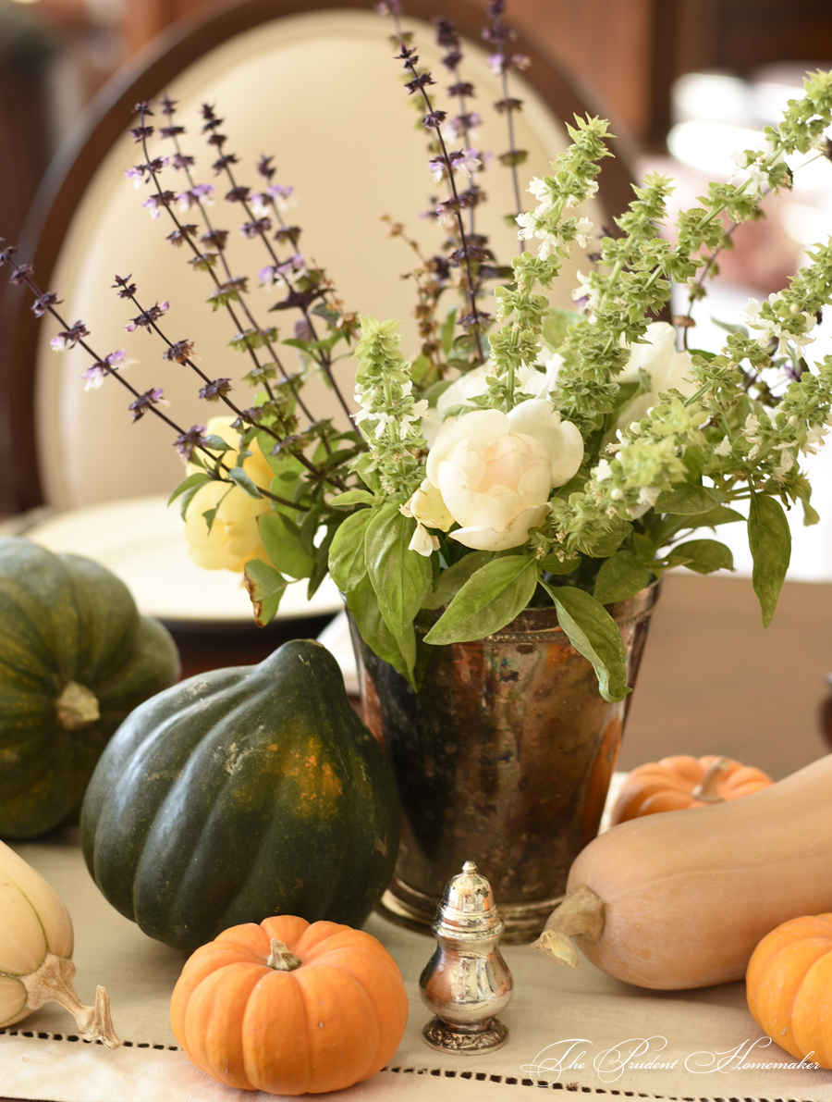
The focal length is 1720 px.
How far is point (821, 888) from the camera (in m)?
0.624
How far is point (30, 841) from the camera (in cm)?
72.6
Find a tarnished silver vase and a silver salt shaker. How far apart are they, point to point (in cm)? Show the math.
Tarnished silver vase: at (498, 761), depth ≈ 63.5 cm
Silver salt shaker: at (466, 969), depth ≈ 58.1 cm
Difference in the image plane ≈ 6.5 cm
Depth difference = 63.5 - 58.1 = 5.4 cm
Distance = √(difference in the image plane² + depth difference²) = √(6.5² + 5.4²) = 8.5 cm
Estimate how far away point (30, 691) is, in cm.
70.7
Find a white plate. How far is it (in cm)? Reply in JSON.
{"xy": [166, 563], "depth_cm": 104.1}
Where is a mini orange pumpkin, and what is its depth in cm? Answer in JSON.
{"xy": [289, 1008], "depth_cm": 54.9}
